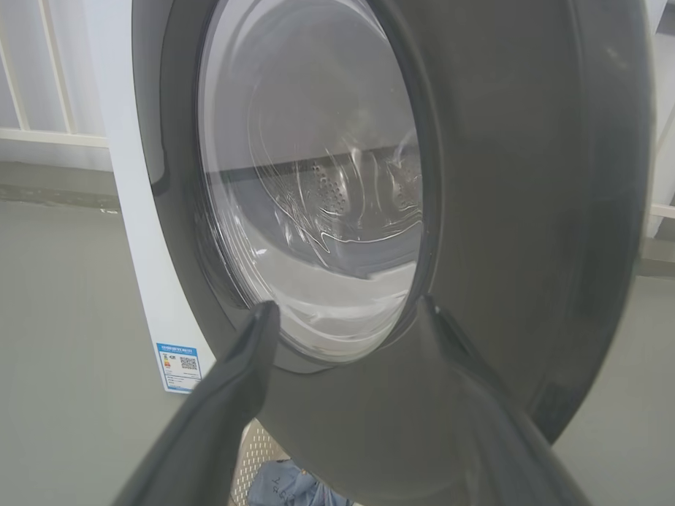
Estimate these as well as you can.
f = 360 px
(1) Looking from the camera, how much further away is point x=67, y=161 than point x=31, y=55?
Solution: 25 centimetres
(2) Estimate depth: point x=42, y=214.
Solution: 133 centimetres
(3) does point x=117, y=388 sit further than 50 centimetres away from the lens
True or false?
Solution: True
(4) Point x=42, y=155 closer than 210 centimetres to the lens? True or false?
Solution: True
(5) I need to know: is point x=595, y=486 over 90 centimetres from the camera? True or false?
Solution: False
